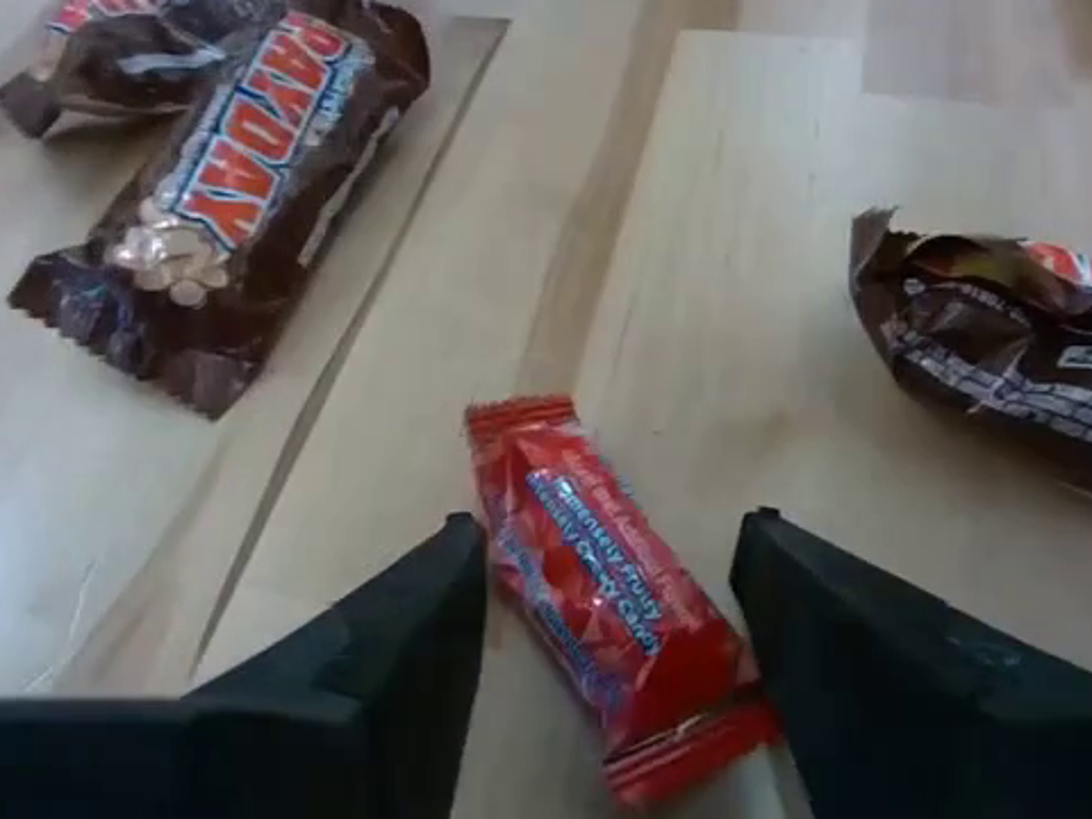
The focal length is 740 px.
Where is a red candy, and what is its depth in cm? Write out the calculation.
Pixel: (601, 597)
Edge pixels: (505, 402), (711, 776)
Apparent span = sqrt((711 - 505)**2 + (776 - 402)**2) = 427 px
True span ~ 6.0 cm
Depth = focal length * true span / apparent span = 740 * 6.0 / 427 = 10.4 cm
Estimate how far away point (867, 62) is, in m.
0.167
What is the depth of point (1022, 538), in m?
0.107
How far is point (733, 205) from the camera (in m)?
0.147
